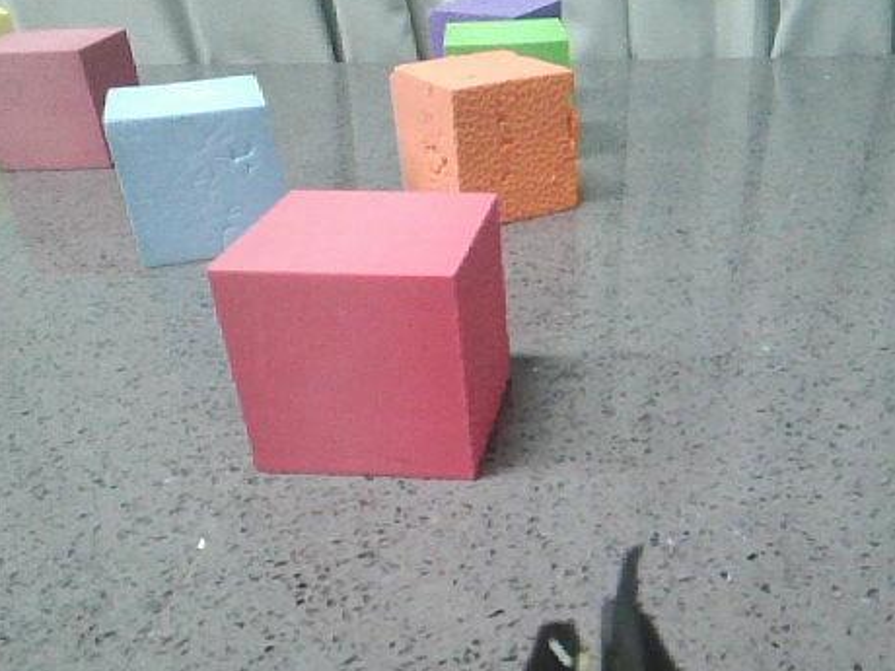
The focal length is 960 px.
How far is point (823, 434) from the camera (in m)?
0.274
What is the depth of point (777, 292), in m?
0.358
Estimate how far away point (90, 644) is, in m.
0.211
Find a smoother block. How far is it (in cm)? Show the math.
Pixel: (199, 166)
Edge pixels: (120, 183), (275, 149)
Span in pixels = sqrt((275 - 120)^2 + (183 - 149)^2) = 159 px
Physical span: about 6.1 cm
Depth = focal length * physical span / span in pixels = 960 * 6.1 / 159 = 36.8 cm
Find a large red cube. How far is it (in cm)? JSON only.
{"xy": [368, 331], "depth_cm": 23.8}
